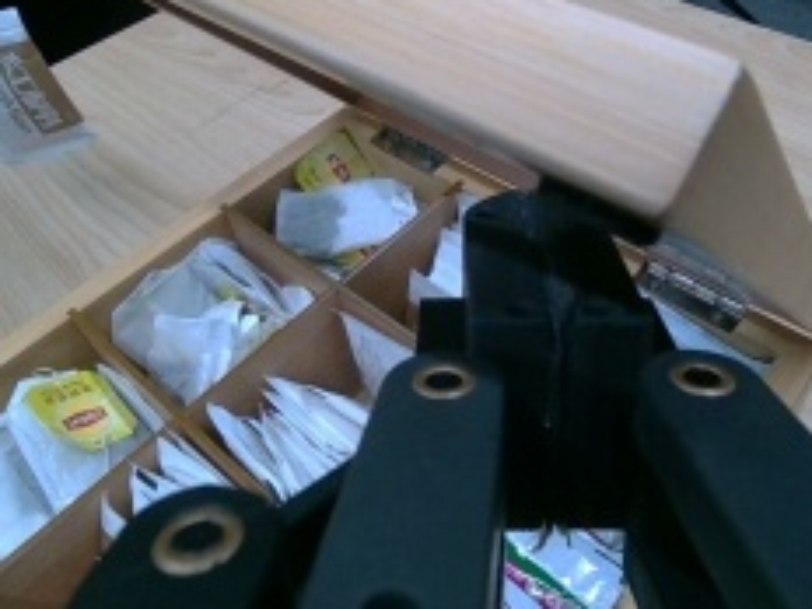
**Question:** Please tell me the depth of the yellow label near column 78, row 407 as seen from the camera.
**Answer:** 26.1 cm.

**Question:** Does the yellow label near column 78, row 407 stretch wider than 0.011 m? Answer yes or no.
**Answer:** Yes.

